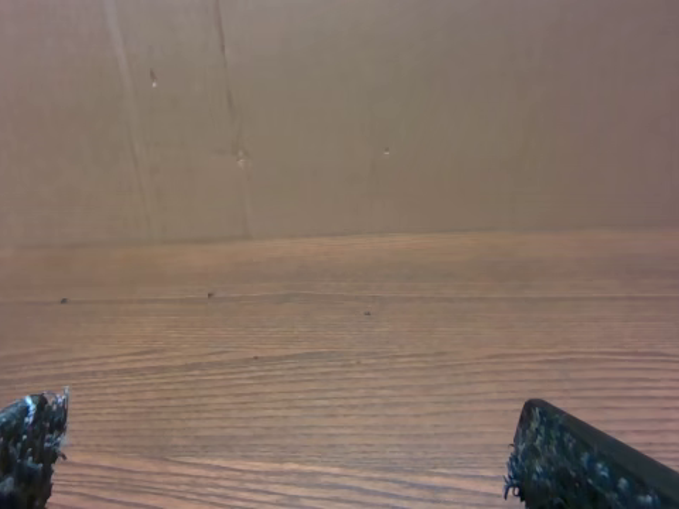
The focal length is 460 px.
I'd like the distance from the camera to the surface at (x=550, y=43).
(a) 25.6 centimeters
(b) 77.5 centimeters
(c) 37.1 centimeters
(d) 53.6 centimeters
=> (d)
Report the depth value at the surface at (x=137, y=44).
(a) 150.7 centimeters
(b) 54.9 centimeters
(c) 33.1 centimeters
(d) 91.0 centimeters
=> (b)
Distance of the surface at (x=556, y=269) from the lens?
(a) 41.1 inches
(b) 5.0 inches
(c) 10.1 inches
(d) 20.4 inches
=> (d)
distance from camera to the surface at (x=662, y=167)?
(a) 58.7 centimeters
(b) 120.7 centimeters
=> (a)
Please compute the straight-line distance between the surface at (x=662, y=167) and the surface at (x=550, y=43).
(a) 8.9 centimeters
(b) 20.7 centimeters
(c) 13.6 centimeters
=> (b)
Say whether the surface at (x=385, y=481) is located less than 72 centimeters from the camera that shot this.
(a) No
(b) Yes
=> (b)
